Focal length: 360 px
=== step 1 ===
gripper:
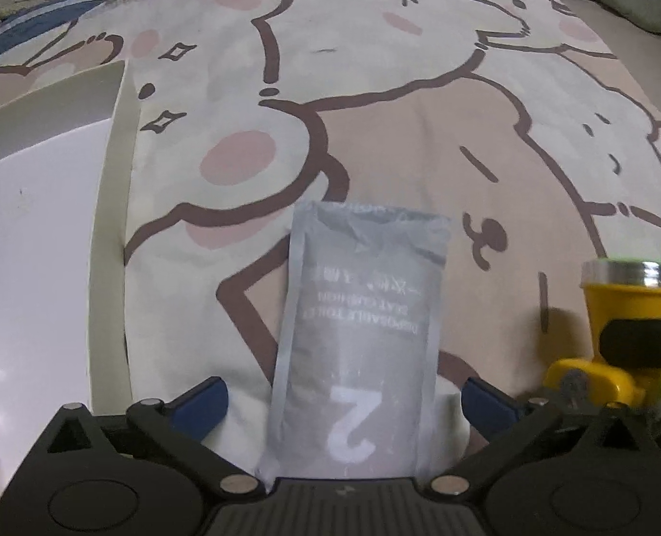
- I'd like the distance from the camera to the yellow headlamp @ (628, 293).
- 0.10 metres.
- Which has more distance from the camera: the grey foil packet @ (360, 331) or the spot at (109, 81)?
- The spot at (109, 81).
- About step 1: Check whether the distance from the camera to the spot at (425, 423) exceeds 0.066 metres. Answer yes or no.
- Yes.
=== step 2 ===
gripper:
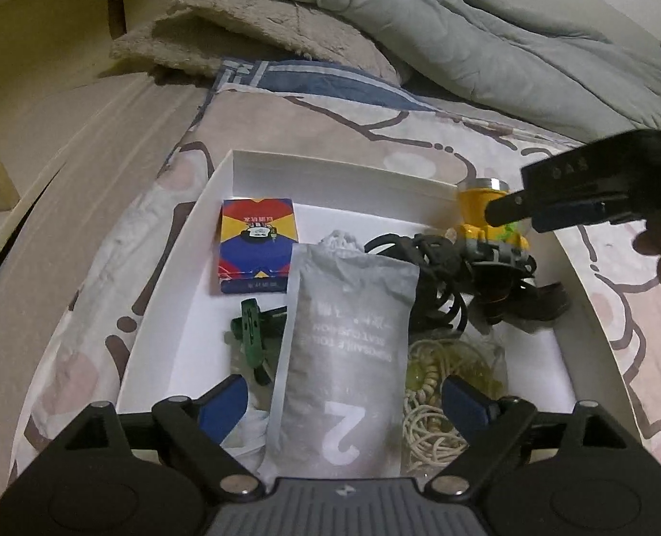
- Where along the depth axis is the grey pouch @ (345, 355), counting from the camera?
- 0.17 metres.
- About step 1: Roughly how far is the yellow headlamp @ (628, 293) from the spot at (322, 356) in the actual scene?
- 0.12 metres.
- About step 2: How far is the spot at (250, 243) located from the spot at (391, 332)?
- 0.13 metres.
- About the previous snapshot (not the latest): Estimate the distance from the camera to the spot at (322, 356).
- 0.14 metres.
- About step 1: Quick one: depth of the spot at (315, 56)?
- 0.26 metres.
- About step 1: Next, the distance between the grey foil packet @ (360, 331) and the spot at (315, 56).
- 0.23 metres.
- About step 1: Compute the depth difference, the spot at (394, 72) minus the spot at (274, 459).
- 0.13 metres.
